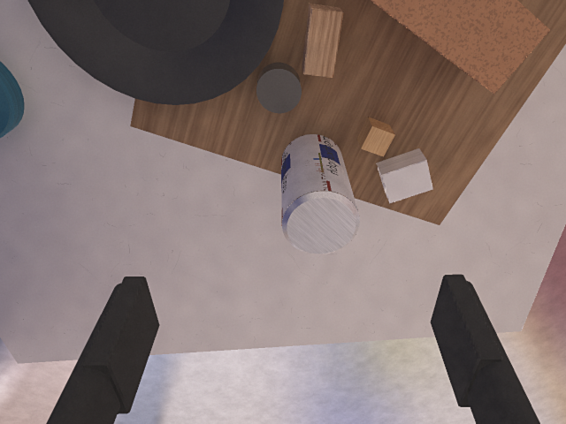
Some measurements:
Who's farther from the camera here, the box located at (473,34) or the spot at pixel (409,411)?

spot at pixel (409,411)

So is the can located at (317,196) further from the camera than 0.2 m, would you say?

Yes

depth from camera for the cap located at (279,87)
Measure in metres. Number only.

0.376

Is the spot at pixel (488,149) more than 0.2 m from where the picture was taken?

Yes

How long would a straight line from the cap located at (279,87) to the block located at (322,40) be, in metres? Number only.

0.057

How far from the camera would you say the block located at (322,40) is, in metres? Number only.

0.346

